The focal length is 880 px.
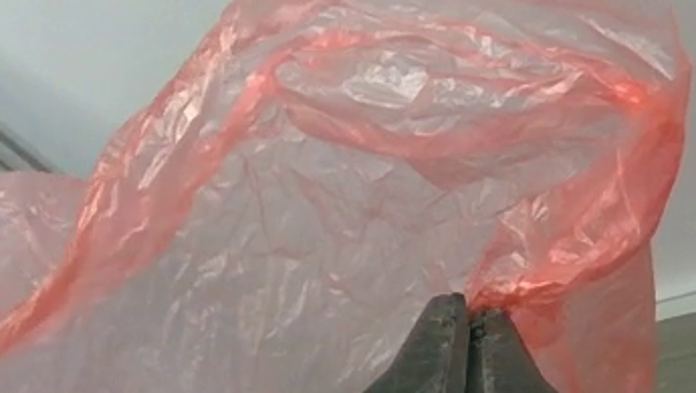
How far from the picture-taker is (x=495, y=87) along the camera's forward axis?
185mm

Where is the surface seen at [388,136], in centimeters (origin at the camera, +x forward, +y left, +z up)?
(19.5, -1.0, 1.3)

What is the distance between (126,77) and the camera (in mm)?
831

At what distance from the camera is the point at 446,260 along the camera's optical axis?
18.8cm

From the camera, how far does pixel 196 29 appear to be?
2.488ft

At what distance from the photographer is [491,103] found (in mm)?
185

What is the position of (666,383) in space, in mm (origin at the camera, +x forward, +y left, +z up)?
(719, -276, -163)

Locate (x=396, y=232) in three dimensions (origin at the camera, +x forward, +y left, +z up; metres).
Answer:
(0.194, -0.011, -0.008)

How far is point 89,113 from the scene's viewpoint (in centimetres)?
88.2

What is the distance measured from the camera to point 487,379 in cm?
10.4

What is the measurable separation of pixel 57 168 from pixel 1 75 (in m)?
0.119

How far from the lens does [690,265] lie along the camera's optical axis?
76.1 cm

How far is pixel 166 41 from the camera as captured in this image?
781 mm
